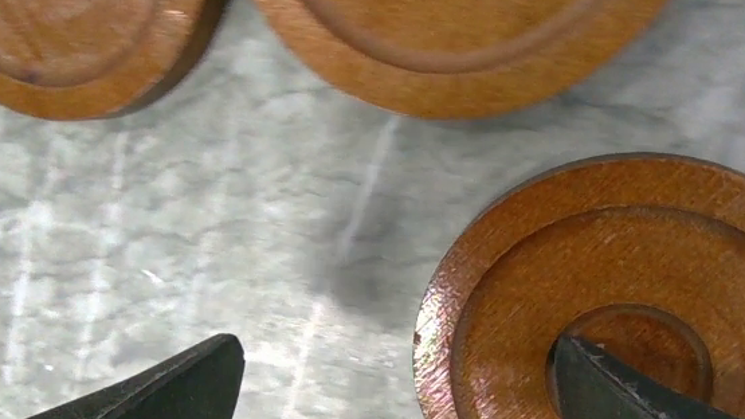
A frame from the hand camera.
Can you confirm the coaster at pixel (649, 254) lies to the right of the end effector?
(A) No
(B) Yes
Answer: B
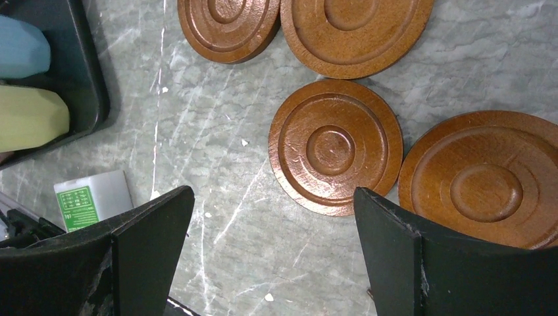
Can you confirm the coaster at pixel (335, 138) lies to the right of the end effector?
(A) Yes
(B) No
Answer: A
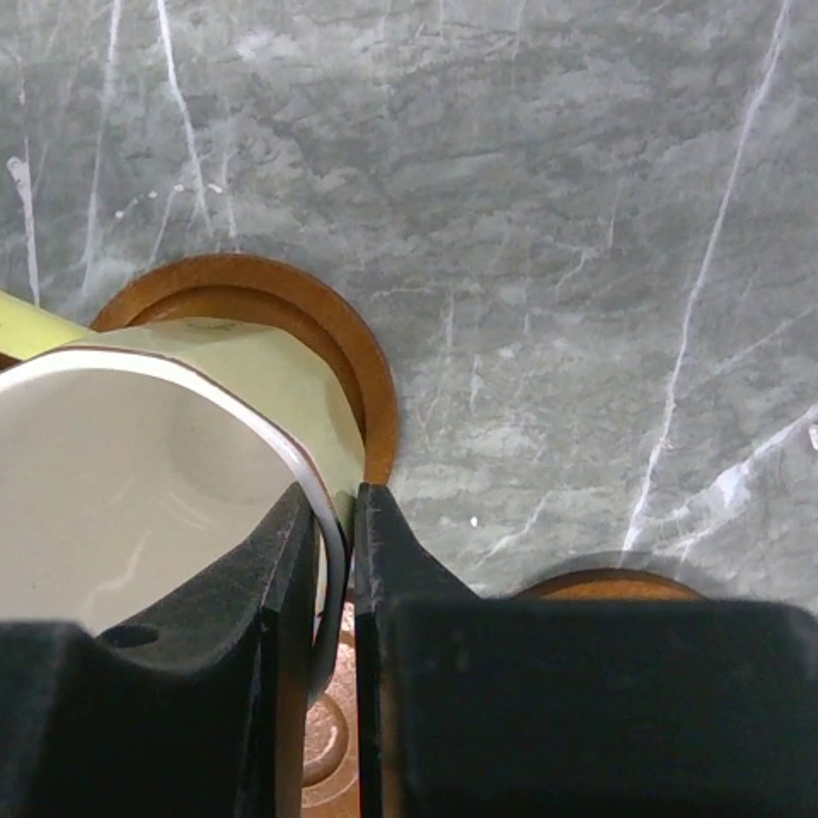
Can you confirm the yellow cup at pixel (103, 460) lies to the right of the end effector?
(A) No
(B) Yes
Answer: A
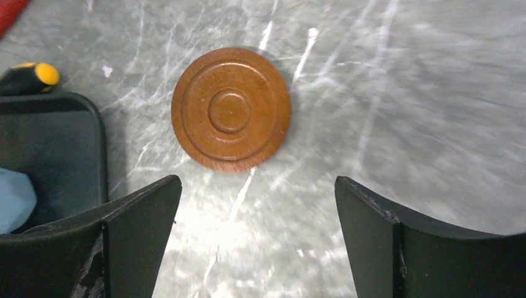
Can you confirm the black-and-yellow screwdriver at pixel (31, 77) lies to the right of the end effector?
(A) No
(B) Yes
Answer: A
